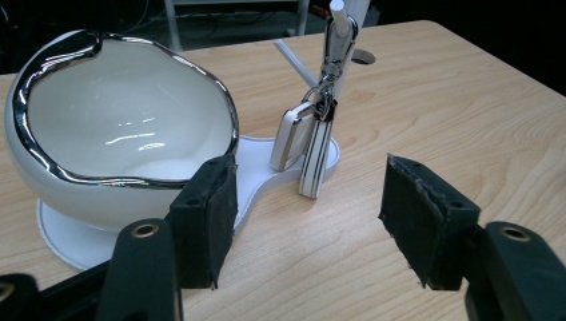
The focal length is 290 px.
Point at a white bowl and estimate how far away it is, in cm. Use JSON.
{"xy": [120, 117], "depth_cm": 22.6}
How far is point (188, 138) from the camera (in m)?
0.253
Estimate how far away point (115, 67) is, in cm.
20.9
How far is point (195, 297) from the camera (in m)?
0.199
